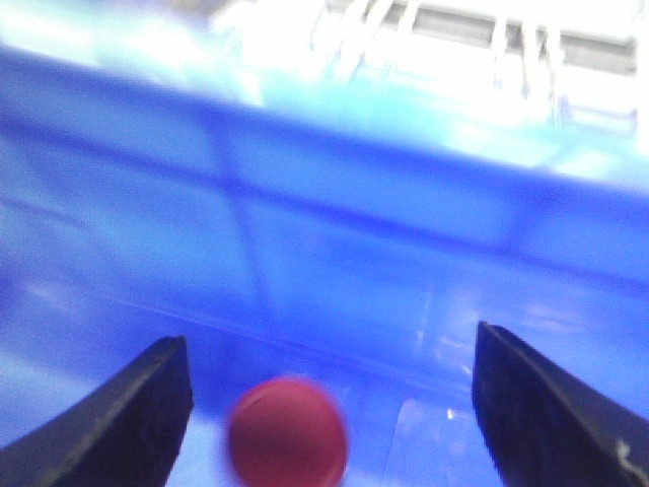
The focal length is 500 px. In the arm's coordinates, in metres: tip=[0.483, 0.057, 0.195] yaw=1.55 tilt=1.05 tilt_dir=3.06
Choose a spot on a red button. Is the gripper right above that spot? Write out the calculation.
Red button: pixel (287, 441)
Where the gripper would land: (316, 442)
Offset right in the image ≈ -0.009 m
Offset up in the image ≈ 0.001 m
Image right, in the arm's axes = (cos(yaw), sin(yaw)) = (cos(1.55), sin(1.55)) = (0.021, 1.000)
Image up, in the arm's axes = (-sin(yaw), cos(yaw)) = (-1.000, 0.021)
Move = offset right * image right + offset up * image up = -0.009 * (0.021, 1.000) + 0.001 * (-1.000, 0.021) = (-0.001, -0.009) m
Target = tip + move = (0.483, 0.057) + (-0.001, -0.009) = (0.482, 0.048) m
Length of the move = sqrt((-0.001)^2 + (-0.009)^2) = 0.009 m
Lined up (within 0.02 m)? 0.009 < 0.02, so yes
